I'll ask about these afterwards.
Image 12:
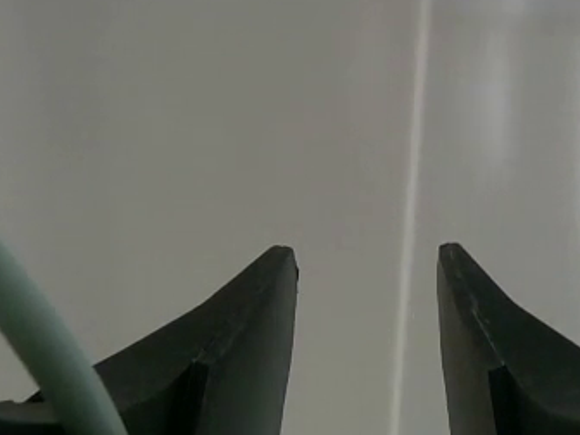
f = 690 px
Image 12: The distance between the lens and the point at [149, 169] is 59 centimeters.
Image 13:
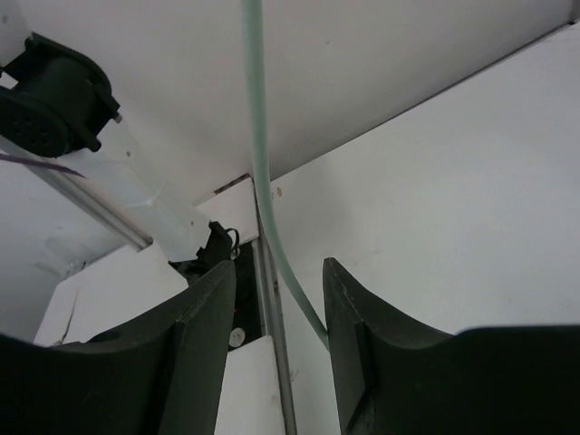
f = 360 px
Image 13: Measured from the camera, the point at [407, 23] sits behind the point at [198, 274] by 16 centimeters.
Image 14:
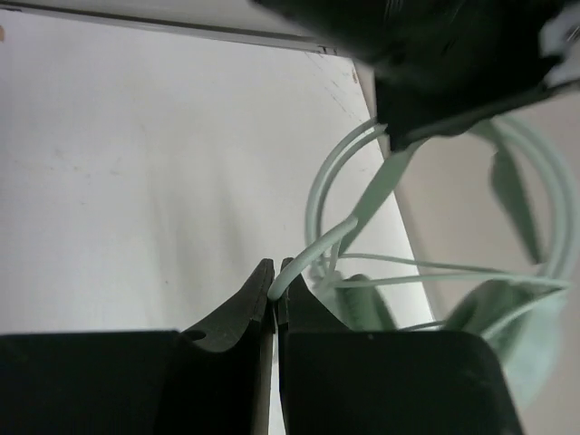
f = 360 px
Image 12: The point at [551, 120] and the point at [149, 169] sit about 34 centimeters from each other.
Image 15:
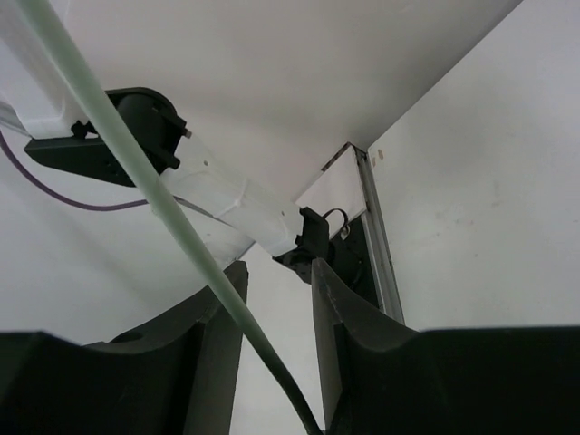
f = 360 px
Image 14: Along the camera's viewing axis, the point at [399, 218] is 75 centimeters out.
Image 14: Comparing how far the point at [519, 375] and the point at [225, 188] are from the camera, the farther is the point at [225, 188].
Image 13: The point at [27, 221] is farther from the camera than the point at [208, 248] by 35 centimeters.
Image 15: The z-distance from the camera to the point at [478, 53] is 54 centimeters.
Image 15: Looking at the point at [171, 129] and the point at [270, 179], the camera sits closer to the point at [171, 129].
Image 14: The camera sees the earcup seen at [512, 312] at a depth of 21 centimeters.
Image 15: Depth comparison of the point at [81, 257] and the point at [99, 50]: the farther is the point at [81, 257].
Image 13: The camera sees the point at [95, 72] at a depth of 36 centimeters.
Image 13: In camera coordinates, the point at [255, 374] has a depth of 48 centimeters.
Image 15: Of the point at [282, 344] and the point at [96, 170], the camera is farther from the point at [282, 344].
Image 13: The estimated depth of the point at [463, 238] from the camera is 46 centimeters.
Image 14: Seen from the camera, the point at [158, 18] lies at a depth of 72 centimeters.
